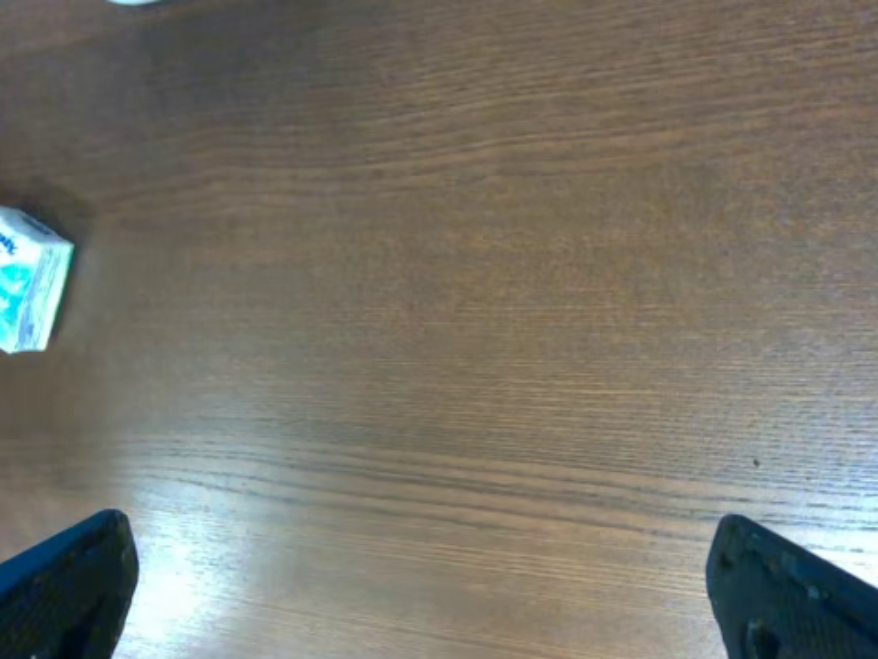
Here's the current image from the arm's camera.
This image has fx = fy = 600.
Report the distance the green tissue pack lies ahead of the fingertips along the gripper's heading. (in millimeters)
249 mm

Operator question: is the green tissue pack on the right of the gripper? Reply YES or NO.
NO

